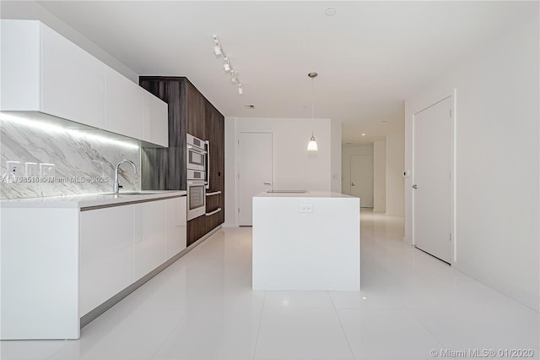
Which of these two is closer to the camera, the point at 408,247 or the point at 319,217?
the point at 319,217

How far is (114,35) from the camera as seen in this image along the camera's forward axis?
8.23ft

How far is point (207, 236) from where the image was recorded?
4633 mm

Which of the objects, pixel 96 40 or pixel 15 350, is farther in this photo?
pixel 96 40

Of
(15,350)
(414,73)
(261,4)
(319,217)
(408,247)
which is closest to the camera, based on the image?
(15,350)

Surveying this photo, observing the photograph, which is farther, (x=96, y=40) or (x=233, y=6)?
(x=96, y=40)

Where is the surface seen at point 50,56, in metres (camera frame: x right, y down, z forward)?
(-1.42, -0.80, 1.79)

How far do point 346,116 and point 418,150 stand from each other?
6.55 ft

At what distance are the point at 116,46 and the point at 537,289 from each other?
13.7 ft

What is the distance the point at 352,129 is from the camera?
712cm

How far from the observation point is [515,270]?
229 cm

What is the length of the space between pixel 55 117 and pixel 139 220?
988 millimetres

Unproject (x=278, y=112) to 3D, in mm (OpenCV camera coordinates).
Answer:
(157, -1316, 5430)

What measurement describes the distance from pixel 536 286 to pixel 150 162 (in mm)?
3961

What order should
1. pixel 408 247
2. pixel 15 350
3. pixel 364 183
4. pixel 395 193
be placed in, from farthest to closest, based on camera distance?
pixel 364 183, pixel 395 193, pixel 408 247, pixel 15 350

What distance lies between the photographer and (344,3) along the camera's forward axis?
2.04 meters

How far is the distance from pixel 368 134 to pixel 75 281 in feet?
25.3

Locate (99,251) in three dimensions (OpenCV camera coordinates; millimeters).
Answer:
(-1155, 482, 1871)

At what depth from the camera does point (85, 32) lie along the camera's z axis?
2.47 m

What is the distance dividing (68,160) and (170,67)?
1531 millimetres

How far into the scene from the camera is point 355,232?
246 cm

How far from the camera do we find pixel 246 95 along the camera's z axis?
4285 mm

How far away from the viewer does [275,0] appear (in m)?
2.01
